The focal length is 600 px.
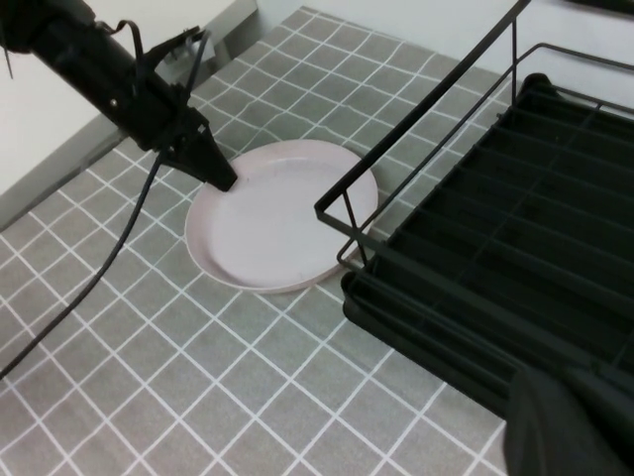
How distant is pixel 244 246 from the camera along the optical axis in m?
0.566

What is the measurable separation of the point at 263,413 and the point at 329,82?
38.8 cm

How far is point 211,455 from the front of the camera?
0.448 meters

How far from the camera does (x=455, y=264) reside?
1.596 ft

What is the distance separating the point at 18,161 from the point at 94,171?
0.106 m

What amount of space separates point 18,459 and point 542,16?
0.581m

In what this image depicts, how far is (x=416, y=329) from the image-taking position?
43.9 centimetres

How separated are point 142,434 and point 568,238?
366mm

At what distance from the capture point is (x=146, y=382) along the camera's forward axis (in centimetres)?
50.0

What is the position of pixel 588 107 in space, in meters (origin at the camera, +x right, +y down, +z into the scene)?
(0.249, -0.130, 0.551)

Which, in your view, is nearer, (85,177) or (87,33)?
(87,33)

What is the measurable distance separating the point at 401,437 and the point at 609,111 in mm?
351

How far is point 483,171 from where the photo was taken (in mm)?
537

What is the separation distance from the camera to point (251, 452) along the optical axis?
0.442 m

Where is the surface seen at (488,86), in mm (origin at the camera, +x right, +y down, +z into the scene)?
(175, -166, 610)

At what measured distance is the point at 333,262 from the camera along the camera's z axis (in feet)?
1.732

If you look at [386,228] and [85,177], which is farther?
[85,177]

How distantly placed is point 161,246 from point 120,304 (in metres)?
0.070

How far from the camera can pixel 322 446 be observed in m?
0.431

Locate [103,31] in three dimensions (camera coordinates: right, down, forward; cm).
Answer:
(-17.8, -18.5, 51.1)

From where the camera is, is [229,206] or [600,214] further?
[229,206]
